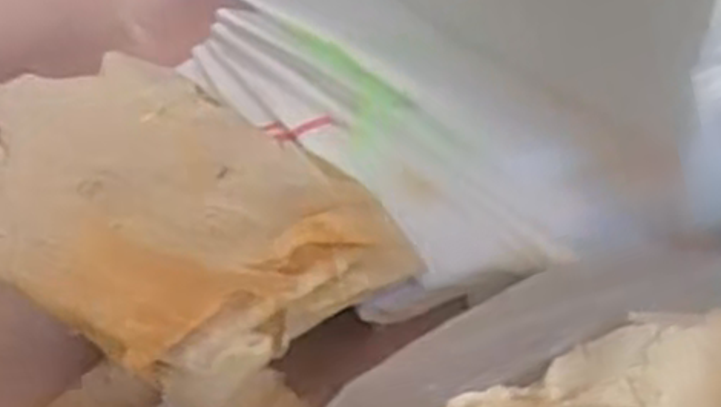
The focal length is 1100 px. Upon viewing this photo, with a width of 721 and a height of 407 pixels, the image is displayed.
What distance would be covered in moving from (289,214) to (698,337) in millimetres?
252

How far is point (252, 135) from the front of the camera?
29.16 inches

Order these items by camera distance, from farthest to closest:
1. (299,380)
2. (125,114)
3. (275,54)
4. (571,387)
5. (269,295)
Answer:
(275,54), (125,114), (299,380), (269,295), (571,387)

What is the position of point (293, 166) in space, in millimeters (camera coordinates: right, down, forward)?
(-43, -24, 721)

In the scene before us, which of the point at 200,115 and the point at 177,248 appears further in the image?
the point at 200,115

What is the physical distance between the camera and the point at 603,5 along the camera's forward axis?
811 millimetres

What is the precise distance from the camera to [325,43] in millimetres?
861

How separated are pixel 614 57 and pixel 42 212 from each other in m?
0.45

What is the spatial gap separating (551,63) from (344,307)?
0.31 metres

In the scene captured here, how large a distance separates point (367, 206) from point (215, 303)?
4.93 inches

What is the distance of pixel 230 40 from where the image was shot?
930 mm

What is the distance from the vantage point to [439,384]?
0.54m

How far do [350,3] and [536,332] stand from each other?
375 millimetres

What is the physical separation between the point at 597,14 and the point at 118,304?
0.42 meters

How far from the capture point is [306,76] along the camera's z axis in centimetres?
87.1

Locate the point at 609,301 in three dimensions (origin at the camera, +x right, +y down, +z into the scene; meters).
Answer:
(0.127, 0.050, 0.558)

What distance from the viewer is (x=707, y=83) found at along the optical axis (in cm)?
53.6

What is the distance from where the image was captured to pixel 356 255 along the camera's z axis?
663 mm

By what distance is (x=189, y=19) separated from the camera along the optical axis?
1.11 m

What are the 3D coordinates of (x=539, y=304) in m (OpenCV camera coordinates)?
(0.095, 0.054, 0.582)

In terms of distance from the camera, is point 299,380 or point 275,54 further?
point 275,54

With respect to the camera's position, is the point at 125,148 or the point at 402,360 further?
the point at 125,148

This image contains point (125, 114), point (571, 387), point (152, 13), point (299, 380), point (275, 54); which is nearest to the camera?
point (571, 387)
